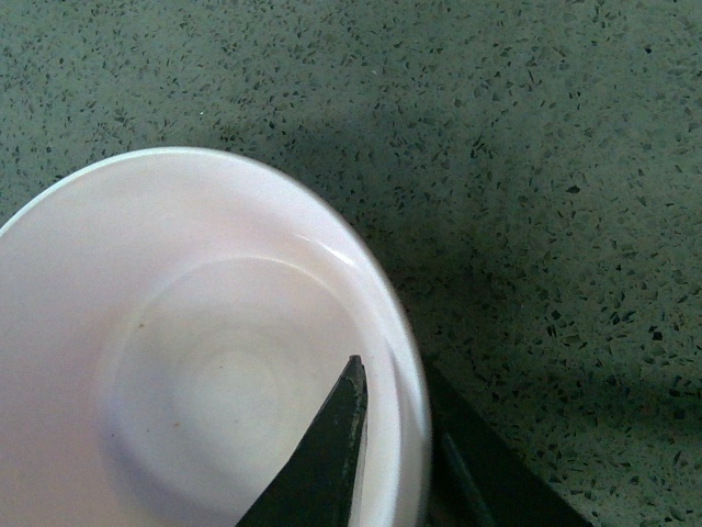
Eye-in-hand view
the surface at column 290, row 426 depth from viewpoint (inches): 5
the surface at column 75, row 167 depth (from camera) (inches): 6
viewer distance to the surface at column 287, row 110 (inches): 6
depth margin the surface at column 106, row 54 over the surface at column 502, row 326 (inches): 2
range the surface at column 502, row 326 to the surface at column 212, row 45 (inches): 6
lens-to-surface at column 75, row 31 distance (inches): 7
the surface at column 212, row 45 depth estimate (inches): 6
